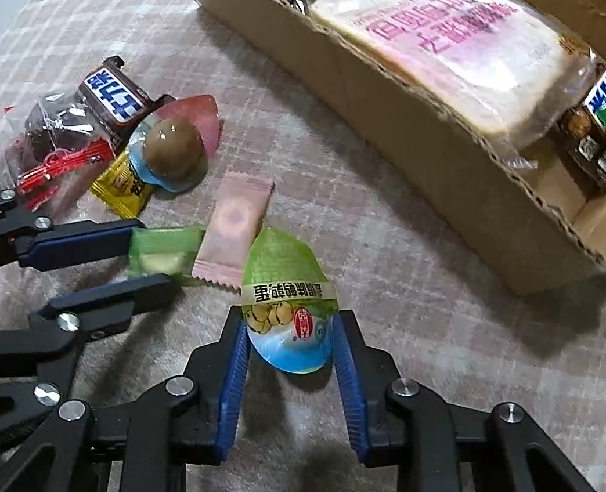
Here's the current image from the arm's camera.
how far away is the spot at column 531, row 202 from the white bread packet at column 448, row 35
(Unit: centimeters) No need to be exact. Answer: 7 cm or so.
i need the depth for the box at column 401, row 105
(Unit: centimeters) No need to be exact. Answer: Roughly 9 cm from the viewpoint.
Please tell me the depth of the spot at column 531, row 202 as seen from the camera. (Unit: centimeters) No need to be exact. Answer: Roughly 7 cm.
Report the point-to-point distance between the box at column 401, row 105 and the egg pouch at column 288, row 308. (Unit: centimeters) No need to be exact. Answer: It comes to 7 cm.
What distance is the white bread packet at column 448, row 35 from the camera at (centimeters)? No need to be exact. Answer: Around 11 cm.
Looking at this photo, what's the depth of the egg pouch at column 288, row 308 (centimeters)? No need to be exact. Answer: The egg pouch at column 288, row 308 sits about 11 cm away.
